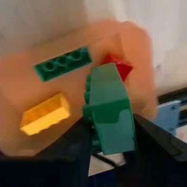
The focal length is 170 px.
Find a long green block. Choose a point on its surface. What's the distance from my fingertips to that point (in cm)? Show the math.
Where the fingertips would meet: at (113, 122), depth ≈ 10.9 cm
Long green block: at (62, 63), depth ≈ 18.8 cm
Ahead = object depth - fingertip depth = 18.8 - 10.9 = 7.9 cm
Right of the fingertips ≈ -4.9 cm
Down from the fingertips ≈ -5.2 cm
Total distance = sqrt(ahead^2 + right^2 + down^2) = sqrt(7.9^2 + (-4.9)^2 + (-5.2)^2) = 10.7 cm
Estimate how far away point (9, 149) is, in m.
0.201
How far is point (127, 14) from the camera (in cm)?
19.4
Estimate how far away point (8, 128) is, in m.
0.218
